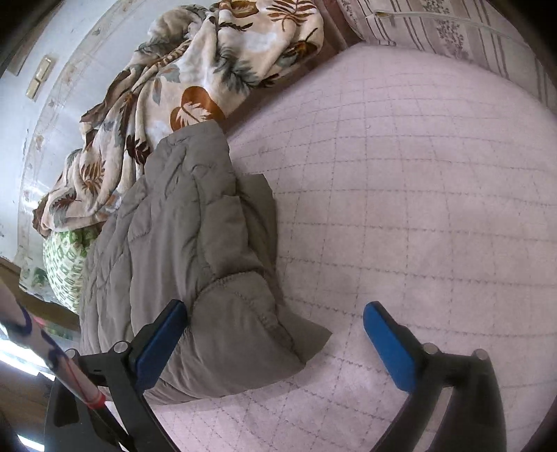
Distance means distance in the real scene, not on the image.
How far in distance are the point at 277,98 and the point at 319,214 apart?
0.951 feet

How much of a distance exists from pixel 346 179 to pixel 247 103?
0.999 ft

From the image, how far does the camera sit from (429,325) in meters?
0.10

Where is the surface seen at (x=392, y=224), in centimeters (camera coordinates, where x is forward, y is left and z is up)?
(14.6, -8.9, 1.2)

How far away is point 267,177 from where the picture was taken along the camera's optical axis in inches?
9.99

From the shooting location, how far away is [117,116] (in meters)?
0.33

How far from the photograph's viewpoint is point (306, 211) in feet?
0.66

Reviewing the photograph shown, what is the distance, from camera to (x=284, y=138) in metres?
0.27

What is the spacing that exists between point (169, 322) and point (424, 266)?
0.16 m

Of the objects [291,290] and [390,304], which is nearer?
[390,304]

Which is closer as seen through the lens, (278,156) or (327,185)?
(327,185)

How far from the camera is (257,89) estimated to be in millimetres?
350

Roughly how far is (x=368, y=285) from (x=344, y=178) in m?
0.10

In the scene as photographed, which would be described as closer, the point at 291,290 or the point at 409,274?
the point at 409,274

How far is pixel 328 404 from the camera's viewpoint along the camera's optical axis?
116 millimetres

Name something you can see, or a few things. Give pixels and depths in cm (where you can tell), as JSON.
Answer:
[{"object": "striped pillow", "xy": [452, 31]}, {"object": "bed cover", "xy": [417, 209], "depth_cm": 13.6}]

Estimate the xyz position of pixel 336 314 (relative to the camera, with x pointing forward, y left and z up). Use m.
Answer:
(0.145, -0.045, -0.054)

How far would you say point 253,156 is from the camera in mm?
290
